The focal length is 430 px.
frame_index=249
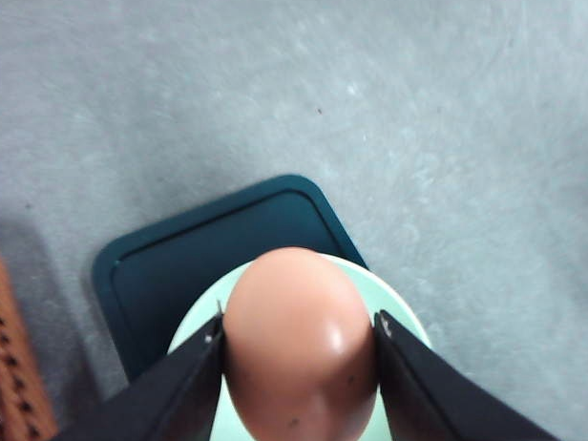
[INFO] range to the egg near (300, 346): 10.0 cm
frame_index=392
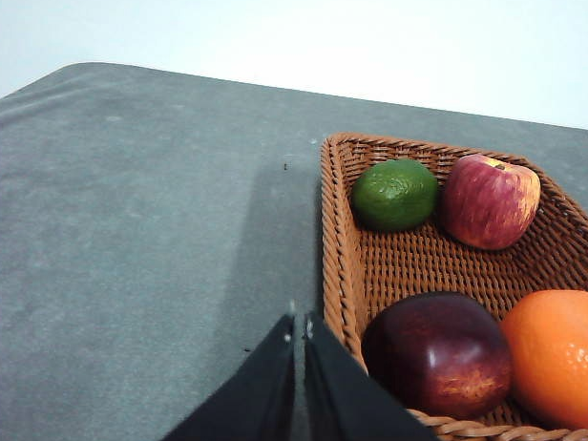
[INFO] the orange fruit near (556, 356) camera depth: 20.1 cm
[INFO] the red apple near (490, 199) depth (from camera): 32.2 cm
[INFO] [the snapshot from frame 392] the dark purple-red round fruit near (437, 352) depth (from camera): 19.1 cm
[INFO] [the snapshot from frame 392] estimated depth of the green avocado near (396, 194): 33.3 cm
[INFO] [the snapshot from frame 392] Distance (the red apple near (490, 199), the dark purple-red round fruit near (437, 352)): 17.2 cm
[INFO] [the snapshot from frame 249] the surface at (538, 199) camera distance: 35.6 cm
